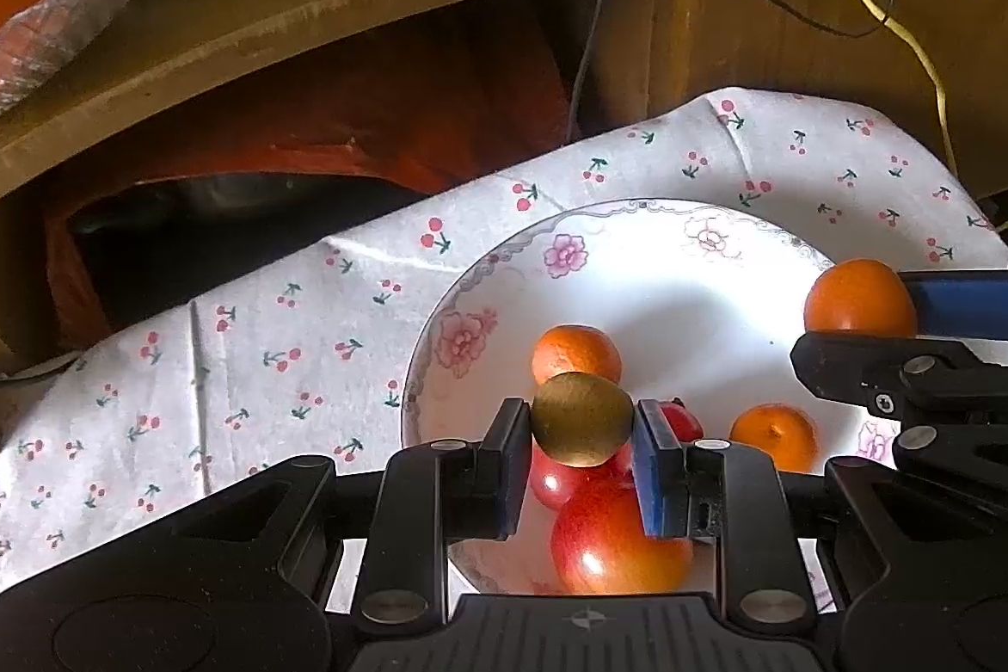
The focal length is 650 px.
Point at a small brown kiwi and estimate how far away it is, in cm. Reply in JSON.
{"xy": [581, 415], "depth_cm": 14.5}
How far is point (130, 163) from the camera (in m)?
0.286
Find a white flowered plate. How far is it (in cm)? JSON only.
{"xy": [697, 290], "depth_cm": 27.2}
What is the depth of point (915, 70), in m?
0.359
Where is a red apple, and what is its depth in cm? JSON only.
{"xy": [600, 546], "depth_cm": 17.2}
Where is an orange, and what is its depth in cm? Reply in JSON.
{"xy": [572, 345], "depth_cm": 22.7}
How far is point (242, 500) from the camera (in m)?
0.079
